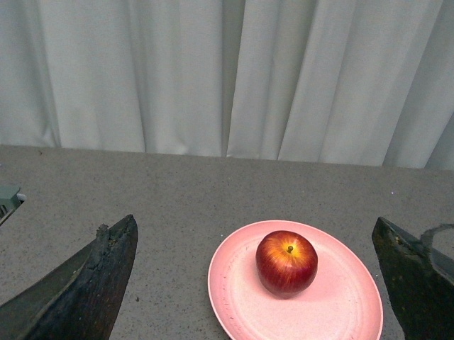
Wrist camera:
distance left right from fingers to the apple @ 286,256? Right by 6.5 centimetres
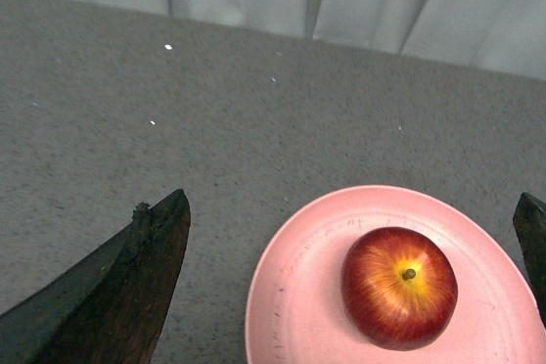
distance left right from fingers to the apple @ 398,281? Right by 4.6 centimetres
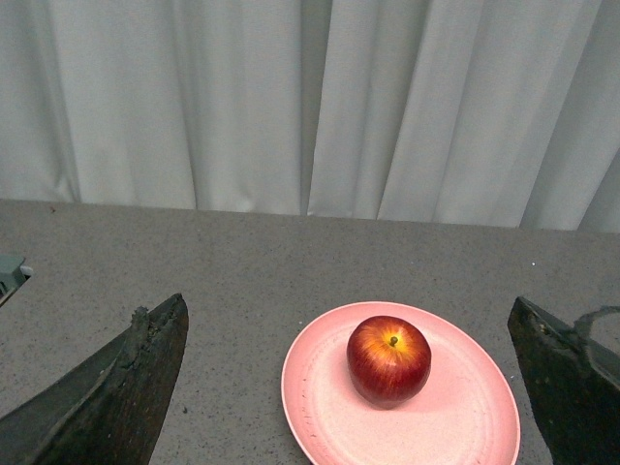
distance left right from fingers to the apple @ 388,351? Right by 6.3 centimetres
